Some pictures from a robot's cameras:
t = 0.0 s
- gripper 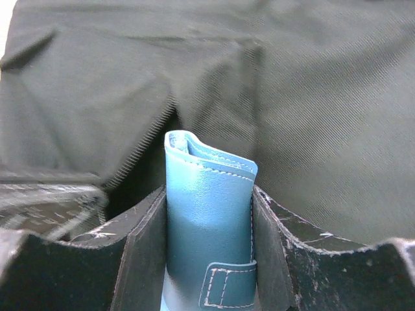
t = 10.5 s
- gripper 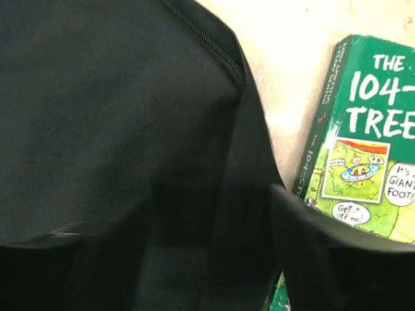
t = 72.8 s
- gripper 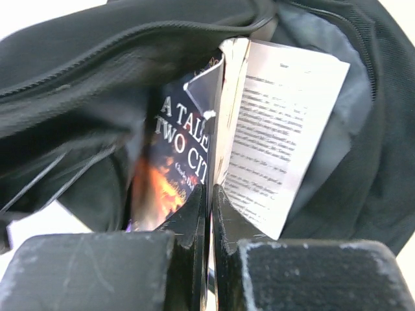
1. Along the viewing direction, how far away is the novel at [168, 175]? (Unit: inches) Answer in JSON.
{"estimate_in": 6.8}
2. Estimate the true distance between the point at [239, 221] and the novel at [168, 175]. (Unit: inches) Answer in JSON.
{"estimate_in": 3.6}
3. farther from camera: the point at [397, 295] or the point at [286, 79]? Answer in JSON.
{"estimate": "point at [286, 79]"}
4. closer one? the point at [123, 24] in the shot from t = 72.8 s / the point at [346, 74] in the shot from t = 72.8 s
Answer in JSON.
{"estimate": "point at [123, 24] in the shot from t = 72.8 s"}
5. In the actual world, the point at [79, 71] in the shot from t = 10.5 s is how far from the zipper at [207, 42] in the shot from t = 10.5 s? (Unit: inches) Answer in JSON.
{"estimate_in": 2.8}
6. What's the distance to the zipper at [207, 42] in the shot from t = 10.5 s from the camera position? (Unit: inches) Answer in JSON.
{"estimate_in": 5.5}
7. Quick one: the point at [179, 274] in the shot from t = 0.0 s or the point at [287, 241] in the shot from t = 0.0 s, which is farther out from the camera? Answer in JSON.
{"estimate": "point at [179, 274] in the shot from t = 0.0 s"}
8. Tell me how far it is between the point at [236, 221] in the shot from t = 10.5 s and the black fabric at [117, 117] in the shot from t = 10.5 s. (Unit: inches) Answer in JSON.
{"estimate_in": 3.4}
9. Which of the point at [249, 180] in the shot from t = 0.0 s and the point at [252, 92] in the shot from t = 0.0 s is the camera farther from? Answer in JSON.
{"estimate": "point at [252, 92] in the shot from t = 0.0 s"}
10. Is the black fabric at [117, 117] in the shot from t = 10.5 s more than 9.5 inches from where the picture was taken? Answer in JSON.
{"estimate": false}
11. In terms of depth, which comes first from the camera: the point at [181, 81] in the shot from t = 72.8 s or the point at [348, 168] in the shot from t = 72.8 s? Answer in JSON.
{"estimate": "point at [181, 81] in the shot from t = 72.8 s"}
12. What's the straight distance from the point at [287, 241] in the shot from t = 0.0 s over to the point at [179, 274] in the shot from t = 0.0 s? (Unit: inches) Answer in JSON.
{"estimate_in": 2.0}
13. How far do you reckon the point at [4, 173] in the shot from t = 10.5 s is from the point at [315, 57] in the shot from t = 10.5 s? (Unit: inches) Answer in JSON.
{"estimate_in": 8.1}
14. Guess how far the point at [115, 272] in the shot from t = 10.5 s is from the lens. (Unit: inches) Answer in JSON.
{"estimate_in": 3.7}
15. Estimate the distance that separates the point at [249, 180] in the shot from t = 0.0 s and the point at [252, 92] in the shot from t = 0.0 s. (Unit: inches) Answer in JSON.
{"estimate_in": 2.8}
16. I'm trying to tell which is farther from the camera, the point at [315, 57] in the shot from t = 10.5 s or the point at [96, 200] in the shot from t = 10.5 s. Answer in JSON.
{"estimate": "point at [315, 57] in the shot from t = 10.5 s"}
